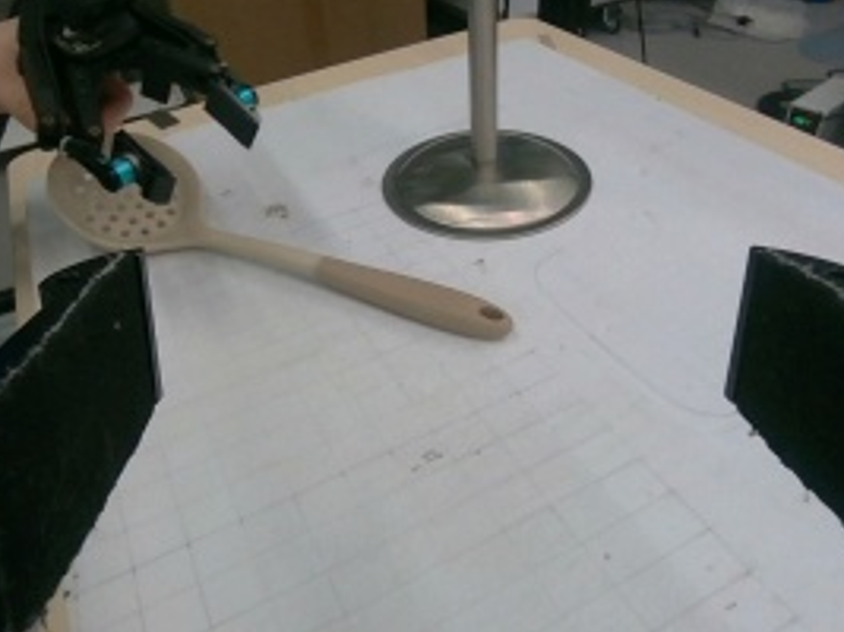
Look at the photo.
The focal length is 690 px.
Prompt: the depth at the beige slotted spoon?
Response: roughly 0.462 m

